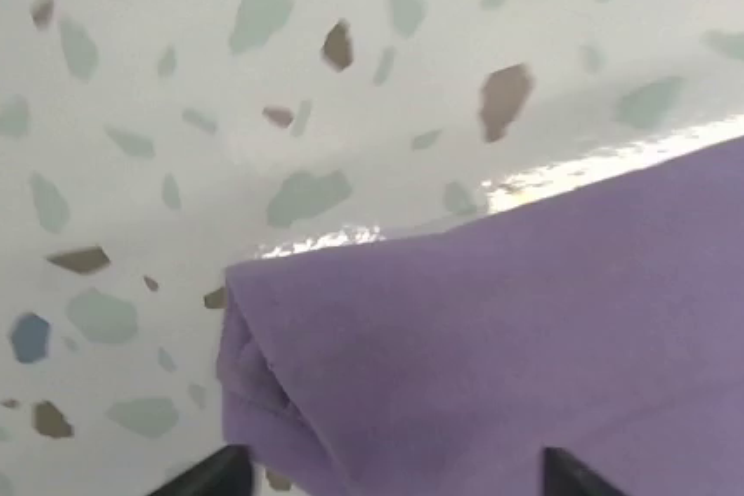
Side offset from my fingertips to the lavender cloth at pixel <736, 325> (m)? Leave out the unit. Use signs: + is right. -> 0.101
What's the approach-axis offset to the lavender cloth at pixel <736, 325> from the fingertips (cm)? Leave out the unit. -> 6.0
